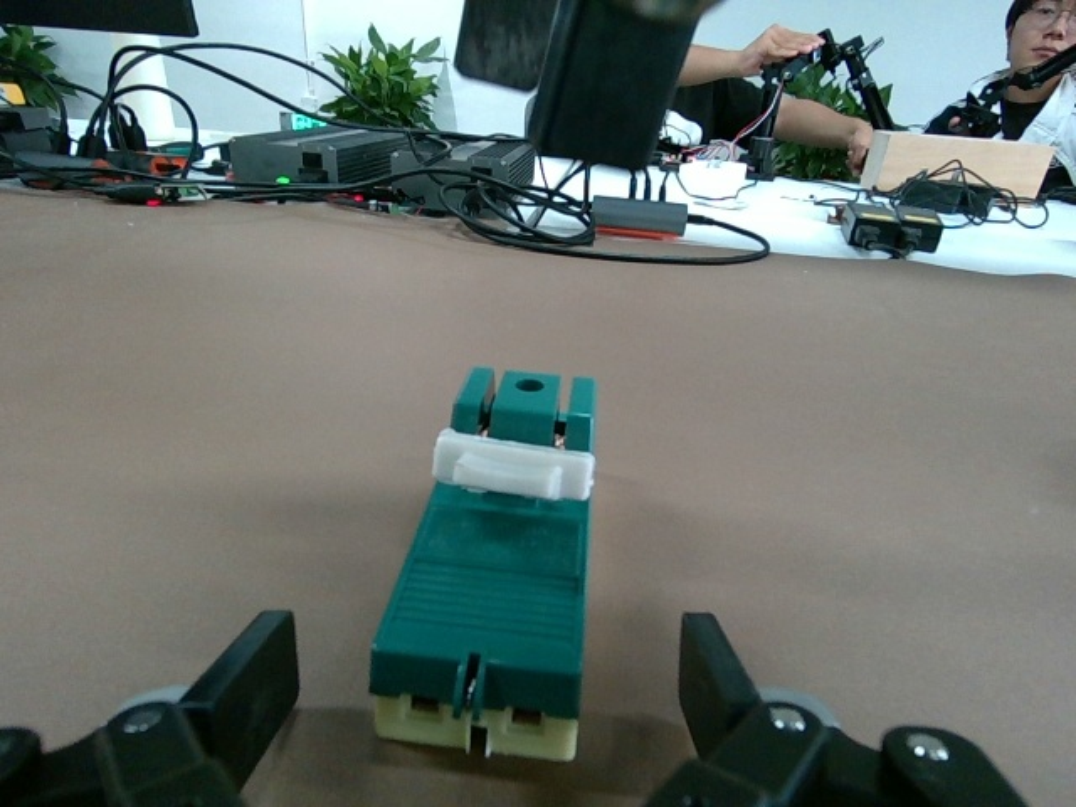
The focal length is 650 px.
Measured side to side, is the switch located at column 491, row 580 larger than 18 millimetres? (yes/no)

yes

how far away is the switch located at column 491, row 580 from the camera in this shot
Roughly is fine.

That's 149 millimetres.

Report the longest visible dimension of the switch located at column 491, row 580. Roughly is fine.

Roughly 98 millimetres.

